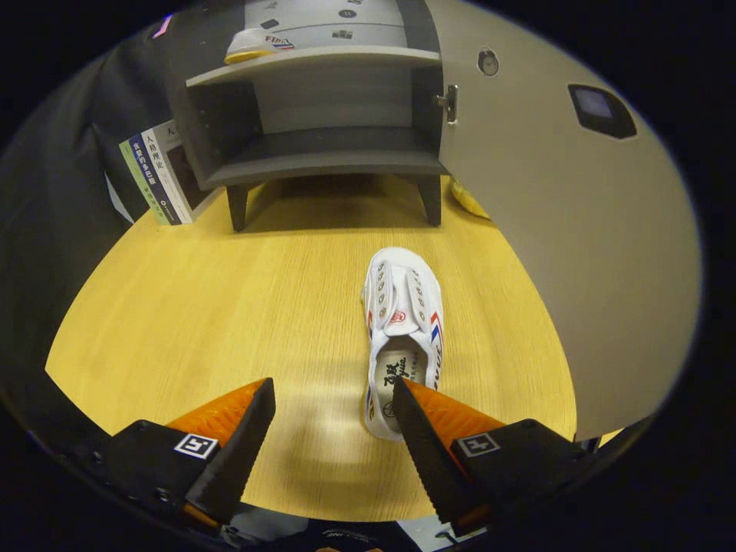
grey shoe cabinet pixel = (317, 153)
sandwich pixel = not visible
